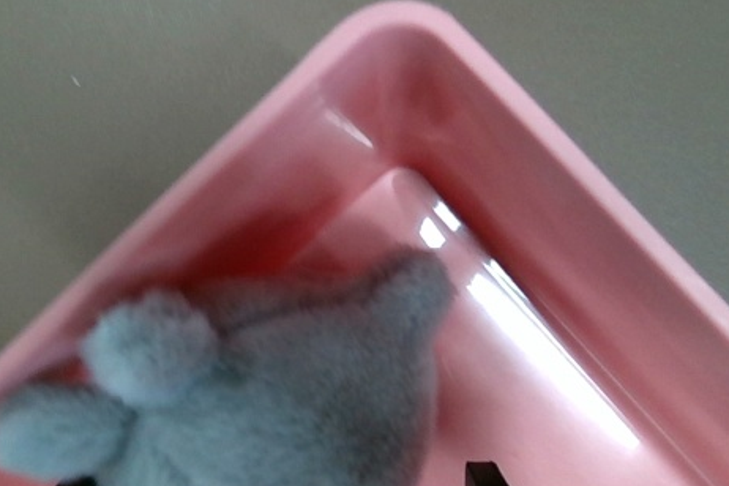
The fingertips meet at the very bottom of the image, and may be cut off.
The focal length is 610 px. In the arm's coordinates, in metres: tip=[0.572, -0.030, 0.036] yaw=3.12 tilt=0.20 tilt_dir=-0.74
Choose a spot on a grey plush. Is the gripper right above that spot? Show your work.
Grey plush: pixel (267, 450)
Where the gripper would land: (285, 475)
Gap right in the picture: about 0.004 m
Gap up in the picture: about 0.017 m
Picture right, in the arm's axes = (cos(yaw), sin(yaw)) = (cos(3.12), sin(3.12)) = (-1.000, 0.022)
Picture up, in the arm's axes = (-sin(yaw), cos(yaw)) = (-0.022, -1.000)
Move = gap right * picture right + gap up * picture up = 0.004 * (-1.000, 0.022) + 0.017 * (-0.022, -1.000) = (-0.004, -0.017) m
Target = tip + move = (0.572, -0.030) + (-0.004, -0.017) = (0.568, -0.047) m
Length of the move = sqrt((-0.004)^2 + (-0.017)^2) = 0.017 m
Lined up (within 0.02 m)? 0.017 < 0.02, so yes
